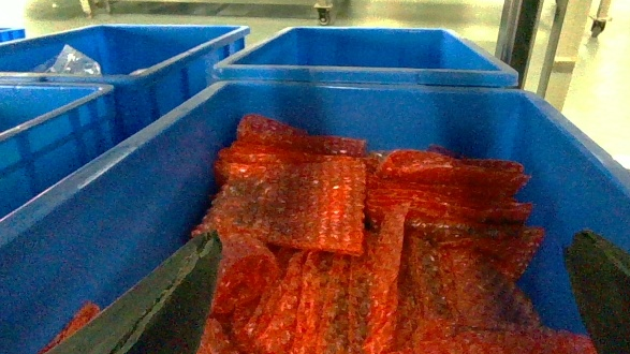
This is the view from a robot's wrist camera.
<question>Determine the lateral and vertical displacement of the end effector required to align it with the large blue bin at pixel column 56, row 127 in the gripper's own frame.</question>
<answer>It's 28.5 cm left and 11.3 cm down.</answer>
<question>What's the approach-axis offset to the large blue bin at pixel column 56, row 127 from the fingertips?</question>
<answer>27.1 cm along the approach axis.</answer>
